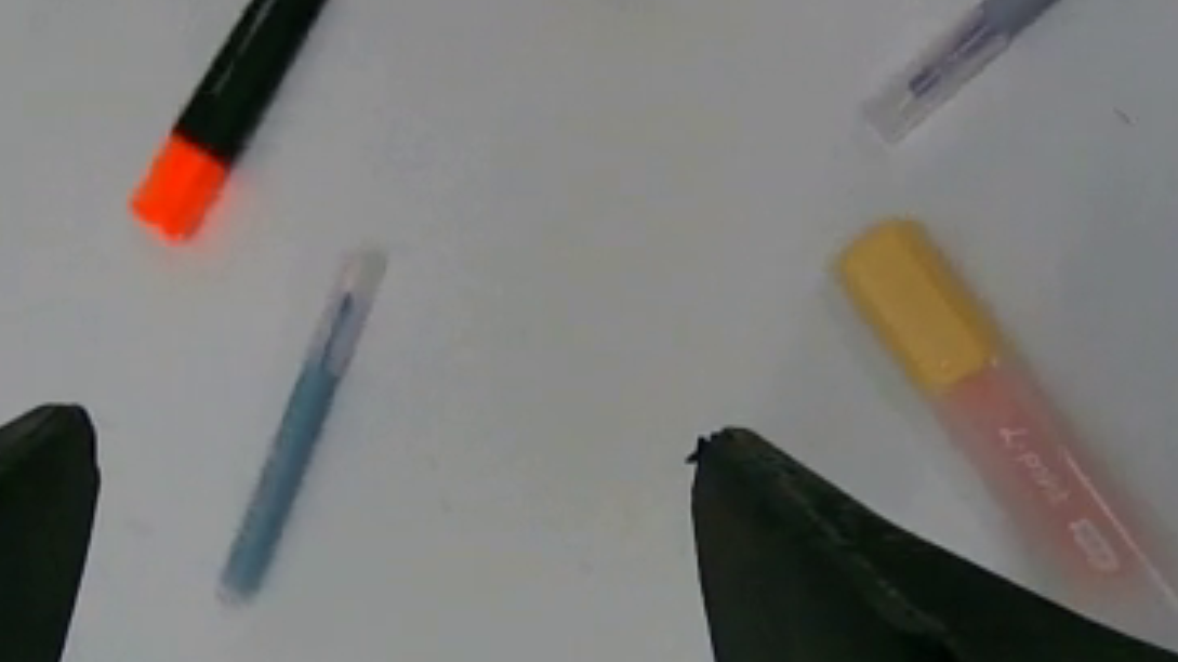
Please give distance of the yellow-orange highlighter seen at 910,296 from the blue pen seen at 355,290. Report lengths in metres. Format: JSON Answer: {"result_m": 0.174}
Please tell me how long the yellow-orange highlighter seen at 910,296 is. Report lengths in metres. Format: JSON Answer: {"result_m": 0.109}
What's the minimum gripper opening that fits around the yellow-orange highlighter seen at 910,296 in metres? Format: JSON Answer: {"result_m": 0.023}
